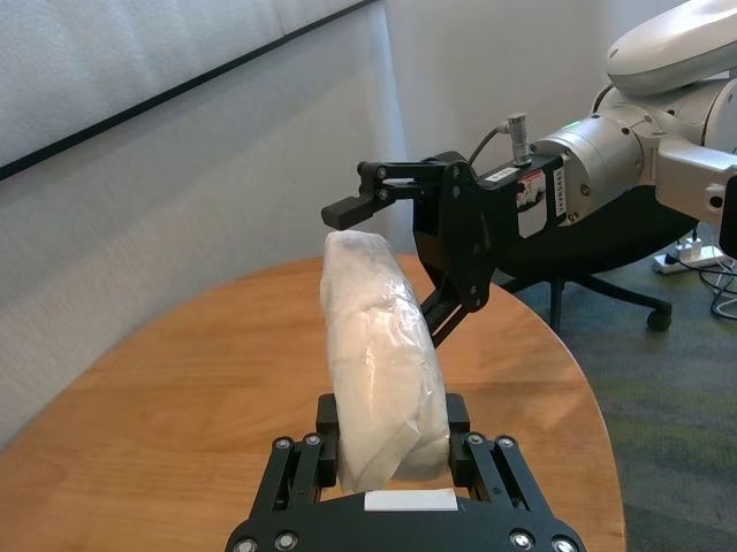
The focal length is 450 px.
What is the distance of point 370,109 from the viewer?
1130 mm

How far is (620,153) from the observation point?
271 mm

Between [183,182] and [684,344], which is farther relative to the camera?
[684,344]

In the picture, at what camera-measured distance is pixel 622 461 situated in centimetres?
101.8

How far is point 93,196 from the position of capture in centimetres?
56.6

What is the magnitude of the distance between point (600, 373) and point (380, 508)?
4.245 ft

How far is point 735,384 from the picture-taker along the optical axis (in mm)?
1086

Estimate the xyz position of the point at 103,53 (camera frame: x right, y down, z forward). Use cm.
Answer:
(-31.5, -27.6, 54.2)

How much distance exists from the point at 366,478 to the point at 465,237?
0.466 ft

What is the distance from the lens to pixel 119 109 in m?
0.567

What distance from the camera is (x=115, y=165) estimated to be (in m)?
0.586

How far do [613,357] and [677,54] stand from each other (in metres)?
1.150

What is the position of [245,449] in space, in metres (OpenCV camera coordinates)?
(-0.105, 0.151, 0.404)

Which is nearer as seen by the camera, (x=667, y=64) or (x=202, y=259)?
(x=667, y=64)

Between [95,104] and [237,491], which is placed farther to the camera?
[95,104]

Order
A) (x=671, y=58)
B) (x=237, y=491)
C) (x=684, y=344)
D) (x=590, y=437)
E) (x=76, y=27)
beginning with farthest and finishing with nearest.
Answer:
1. (x=684, y=344)
2. (x=76, y=27)
3. (x=237, y=491)
4. (x=590, y=437)
5. (x=671, y=58)

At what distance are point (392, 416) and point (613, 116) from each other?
0.253 meters

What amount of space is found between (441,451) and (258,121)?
2.509 ft

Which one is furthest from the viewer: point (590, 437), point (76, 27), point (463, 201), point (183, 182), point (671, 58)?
point (183, 182)

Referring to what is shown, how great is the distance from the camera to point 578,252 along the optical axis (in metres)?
0.977

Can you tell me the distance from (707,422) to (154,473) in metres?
1.175

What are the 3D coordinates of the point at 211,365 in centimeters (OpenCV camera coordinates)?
(-17.3, 9.6, 51.3)

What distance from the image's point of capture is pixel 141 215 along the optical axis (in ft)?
2.049
